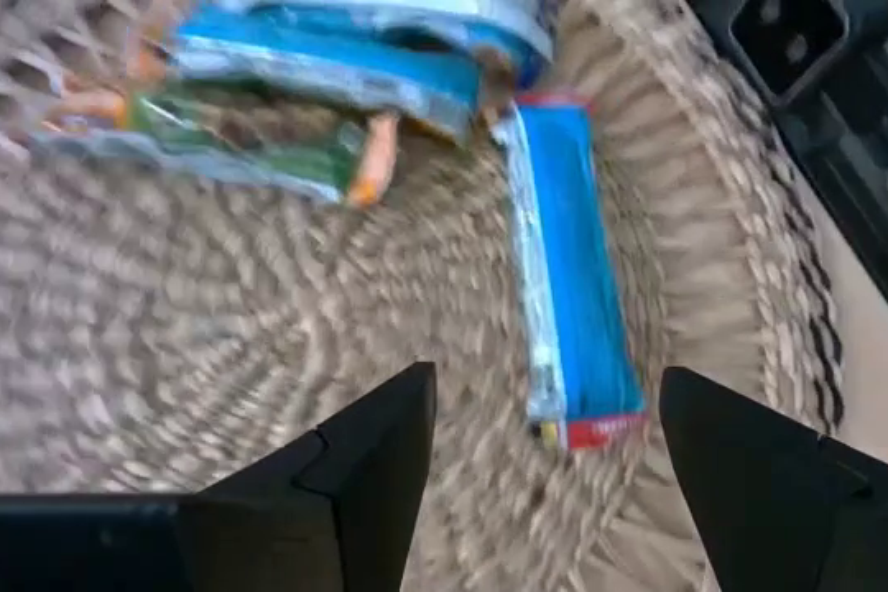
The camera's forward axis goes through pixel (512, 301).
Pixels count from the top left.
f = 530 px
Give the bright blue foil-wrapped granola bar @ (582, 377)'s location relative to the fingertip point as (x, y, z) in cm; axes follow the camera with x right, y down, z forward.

(1.3, 0.6, 6.1)

